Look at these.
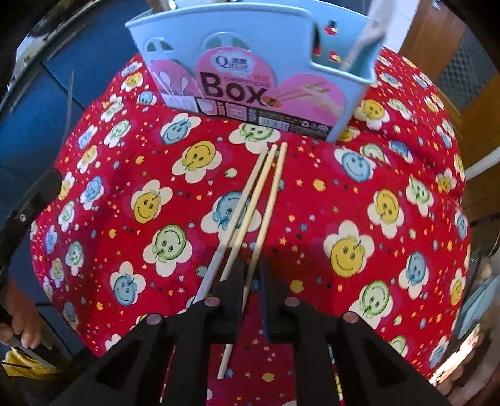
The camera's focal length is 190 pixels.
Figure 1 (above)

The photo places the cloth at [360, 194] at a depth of 13.1 cm.
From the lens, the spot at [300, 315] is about 7.1 cm away.
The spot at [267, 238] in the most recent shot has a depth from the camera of 13.0 cm.
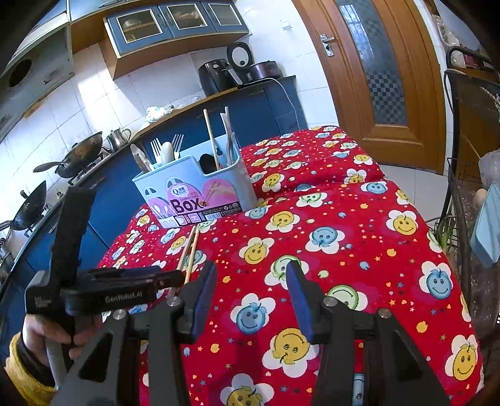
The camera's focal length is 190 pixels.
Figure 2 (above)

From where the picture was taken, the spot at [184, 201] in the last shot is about 28.6 cm away.
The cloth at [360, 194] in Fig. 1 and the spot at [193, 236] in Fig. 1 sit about 13.0 cm from each other.
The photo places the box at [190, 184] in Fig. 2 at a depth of 26.8 cm.
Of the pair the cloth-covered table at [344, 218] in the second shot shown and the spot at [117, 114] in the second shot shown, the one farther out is the spot at [117, 114] in the second shot shown.
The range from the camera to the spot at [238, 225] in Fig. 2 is 25.5 cm.
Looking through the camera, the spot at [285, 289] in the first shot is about 9.2 cm away.
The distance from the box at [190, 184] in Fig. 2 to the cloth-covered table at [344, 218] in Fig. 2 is 20.9 cm.
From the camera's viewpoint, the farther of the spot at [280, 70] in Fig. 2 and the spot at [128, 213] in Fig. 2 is the spot at [280, 70] in Fig. 2.
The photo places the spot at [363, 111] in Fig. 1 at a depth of 15.3 cm.
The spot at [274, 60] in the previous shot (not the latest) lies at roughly 8.7 cm from the camera.
